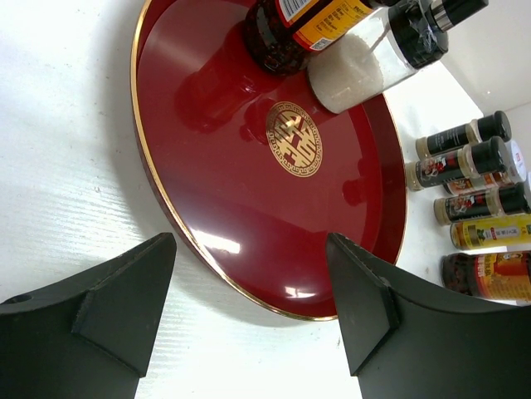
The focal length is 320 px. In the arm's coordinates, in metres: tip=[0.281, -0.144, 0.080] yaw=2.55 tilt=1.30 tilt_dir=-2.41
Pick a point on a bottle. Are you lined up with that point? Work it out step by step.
Bottle: at (286, 31)
Going straight down, the gripper lands at: (201, 252)
Error right in the picture ≈ 0.046 m
Error up in the picture ≈ 0.167 m
Picture right, in the arm's axes = (cos(yaw), sin(yaw)) = (cos(2.55), sin(2.55)) = (-0.830, 0.558)
Picture up, in the arm's axes = (-sin(yaw), cos(yaw)) = (-0.558, -0.830)
Move = error right × picture right + error up × picture up = 0.046 × (-0.830, 0.558) + 0.167 × (-0.558, -0.830) = (-0.131, -0.113) m
New position = tip + move = (0.281, -0.144) + (-0.131, -0.113) = (0.150, -0.257) m
Distance to move = √((-0.131)² + (-0.113)²) = 0.173 m
Lined up (within 0.02 m)? 0.173 ≥ 0.02, so no
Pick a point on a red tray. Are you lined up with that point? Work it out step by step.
Red tray: at (257, 172)
Going straight down, the gripper lands at: (201, 252)
Error right in the picture ≈ 0.056 m
Error up in the picture ≈ 0.070 m
Picture right, in the arm's axes = (cos(yaw), sin(yaw)) = (cos(2.55), sin(2.55)) = (-0.830, 0.558)
Picture up, in the arm's axes = (-sin(yaw), cos(yaw)) = (-0.558, -0.830)
Move = error right × picture right + error up × picture up = 0.056 × (-0.830, 0.558) + 0.070 × (-0.558, -0.830) = (-0.086, -0.027) m
New position = tip + move = (0.281, -0.144) + (-0.086, -0.027) = (0.195, -0.171) m
Distance to move = √((-0.086)² + (-0.027)²) = 0.090 m
Lined up (within 0.02 m)? 0.090 ≥ 0.02, so no
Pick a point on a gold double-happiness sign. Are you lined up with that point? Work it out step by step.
Gold double-happiness sign: at (294, 137)
Going straight down, the gripper lands at: (201, 252)
Error right in the picture ≈ 0.096 m
Error up in the picture ≈ 0.114 m
Picture right, in the arm's axes = (cos(yaw), sin(yaw)) = (cos(2.55), sin(2.55)) = (-0.830, 0.558)
Picture up, in the arm's axes = (-sin(yaw), cos(yaw)) = (-0.558, -0.830)
Move = error right × picture right + error up × picture up = 0.096 × (-0.830, 0.558) + 0.114 × (-0.558, -0.830) = (-0.143, -0.041) m
New position = tip + move = (0.281, -0.144) + (-0.143, -0.041) = (0.138, -0.185) m
Distance to move = √((-0.143)² + (-0.041)²) = 0.149 m
Lined up (within 0.02 m)? 0.149 ≥ 0.02, so no
